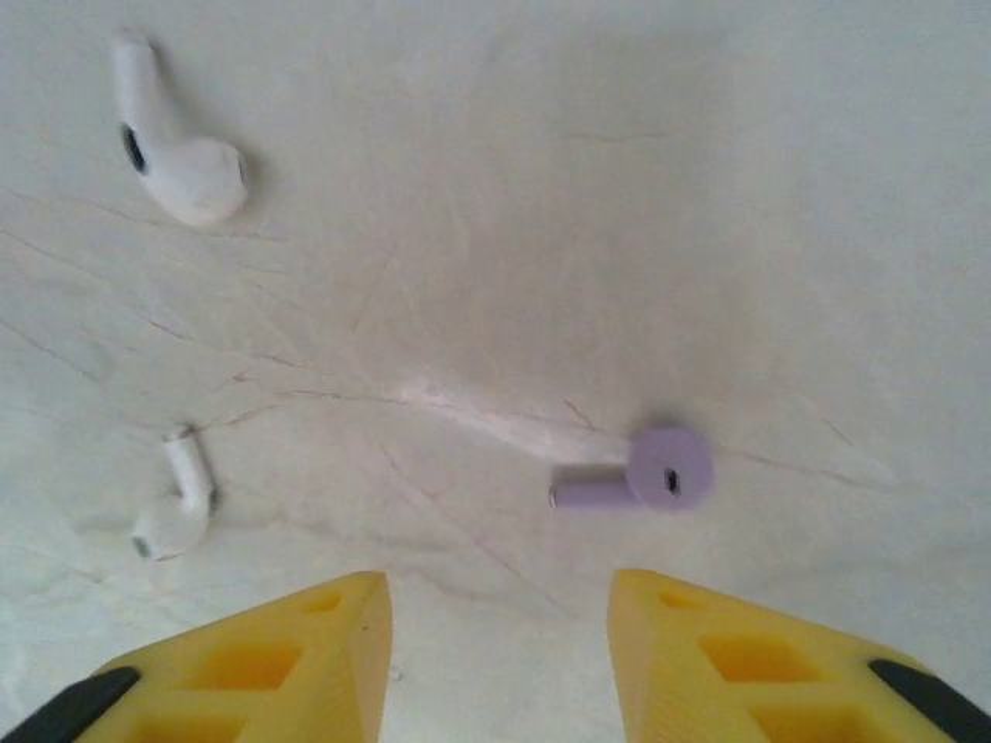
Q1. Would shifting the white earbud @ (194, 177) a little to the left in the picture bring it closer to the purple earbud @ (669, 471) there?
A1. no

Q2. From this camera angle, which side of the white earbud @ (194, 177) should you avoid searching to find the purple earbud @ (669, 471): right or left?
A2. left

